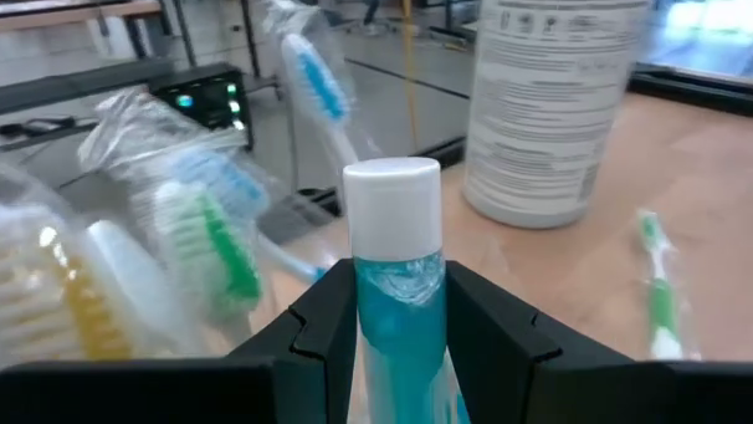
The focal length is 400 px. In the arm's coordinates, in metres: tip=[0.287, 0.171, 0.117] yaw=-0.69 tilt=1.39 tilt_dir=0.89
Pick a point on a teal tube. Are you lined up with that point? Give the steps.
Teal tube: pixel (394, 286)
Spot straight below the gripper: (398, 274)
Error right in the image ≈ -0.003 m
Error up in the image ≈ -0.017 m
Image right, in the arm's axes = (cos(yaw), sin(yaw)) = (cos(-0.69), sin(-0.69)) = (0.771, -0.637)
Image up, in the arm's axes = (-sin(yaw), cos(yaw)) = (0.637, 0.771)
Move = error right * image right + error up * image up = -0.003 * (0.771, -0.637) + (-0.017) * (0.637, 0.771) = (-0.013, -0.011) m
New position = tip + move = (0.287, 0.171) + (-0.013, -0.011) = (0.274, 0.160) m
Distance to move = sqrt((-0.013)^2 + (-0.011)^2) = 0.017 m
Lined up (within 0.02 m)? 0.017 < 0.02, so yes
